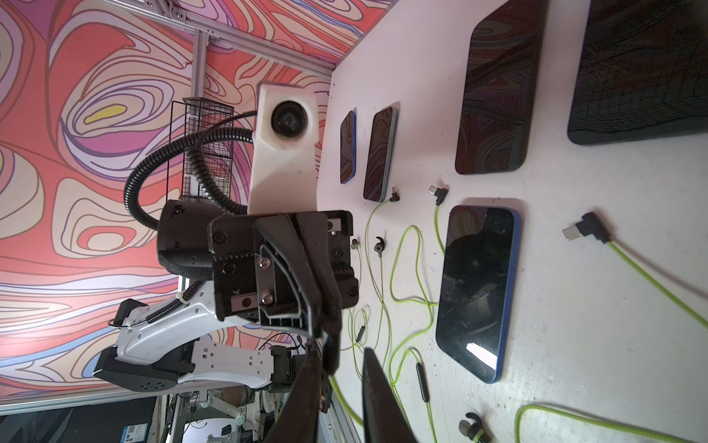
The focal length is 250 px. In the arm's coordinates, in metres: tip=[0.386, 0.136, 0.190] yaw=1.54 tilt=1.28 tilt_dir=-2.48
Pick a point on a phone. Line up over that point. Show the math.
Phone: at (483, 229)
Where the gripper would land: (592, 348)
Offset right in the picture: about -0.054 m
Offset up in the picture: about 0.094 m
Picture right, in the arm's axes = (cos(yaw), sin(yaw)) = (cos(1.54), sin(1.54)) = (0.031, 1.000)
Picture up, in the arm's axes = (-sin(yaw), cos(yaw)) = (-1.000, 0.031)
Move = offset right * picture right + offset up * picture up = -0.054 * (0.031, 1.000) + 0.094 * (-1.000, 0.031) = (-0.096, -0.051) m
Target = tip + move = (0.386, 0.136) + (-0.096, -0.051) = (0.290, 0.085) m
Distance to move = sqrt((-0.096)^2 + (-0.051)^2) = 0.109 m
Lined up already (within 0.02 m)? 0.109 >= 0.02, so no
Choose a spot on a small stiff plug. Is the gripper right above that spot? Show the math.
Small stiff plug: at (588, 226)
Where the gripper would land: (592, 348)
Offset right in the picture: about 0.021 m
Offset up in the picture: about 0.073 m
Picture right, in the arm's axes = (cos(yaw), sin(yaw)) = (cos(1.54), sin(1.54)) = (0.031, 1.000)
Picture up, in the arm's axes = (-sin(yaw), cos(yaw)) = (-1.000, 0.031)
Move = offset right * picture right + offset up * picture up = 0.021 * (0.031, 1.000) + 0.073 * (-1.000, 0.031) = (-0.072, 0.023) m
Target = tip + move = (0.386, 0.136) + (-0.072, 0.023) = (0.314, 0.159) m
Distance to move = sqrt((-0.072)^2 + 0.023^2) = 0.076 m
Lined up (within 0.02 m)? 0.076 >= 0.02, so no
